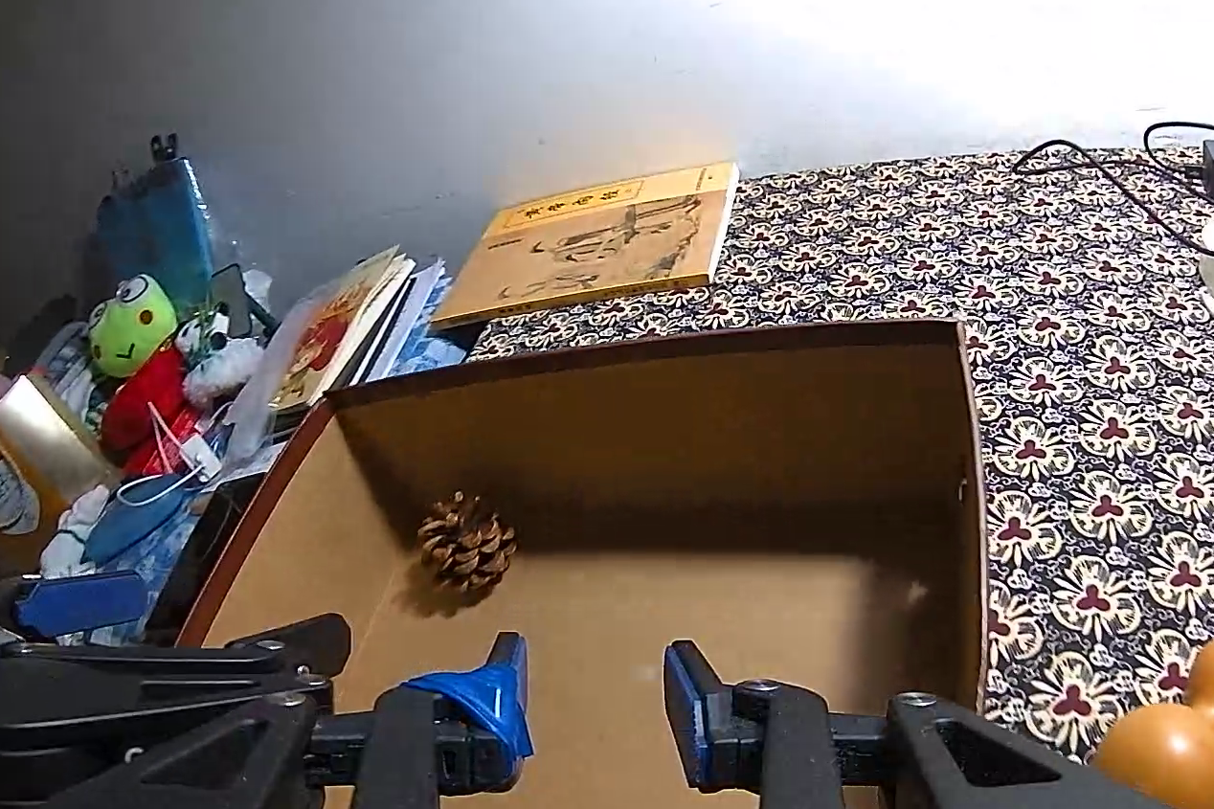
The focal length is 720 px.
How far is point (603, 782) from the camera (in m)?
0.274
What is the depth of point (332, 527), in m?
0.357
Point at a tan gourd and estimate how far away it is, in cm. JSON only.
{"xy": [1192, 716], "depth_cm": 15.5}
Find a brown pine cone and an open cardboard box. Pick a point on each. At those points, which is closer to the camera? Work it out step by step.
Brown pine cone: at (466, 542), depth ≈ 34.5 cm
Open cardboard box: at (646, 350), depth ≈ 28.5 cm
Depths: 28.5 < 34.5
Closer: open cardboard box
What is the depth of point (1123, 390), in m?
0.297
